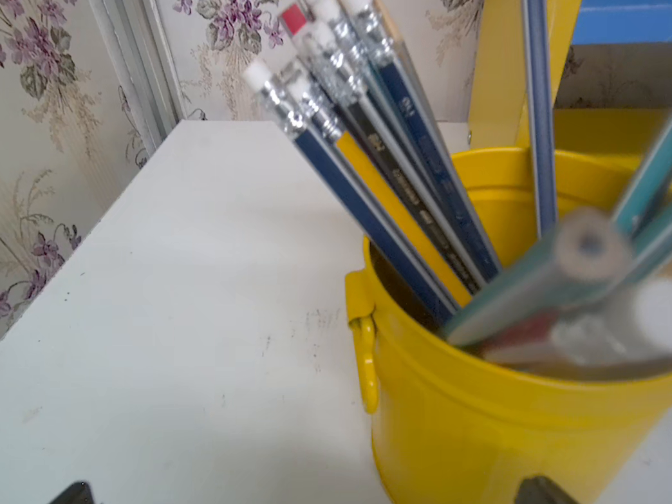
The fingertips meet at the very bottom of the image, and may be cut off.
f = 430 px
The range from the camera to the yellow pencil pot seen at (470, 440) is 4.6 inches.
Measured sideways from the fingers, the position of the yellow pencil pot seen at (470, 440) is 1.7 inches to the right.
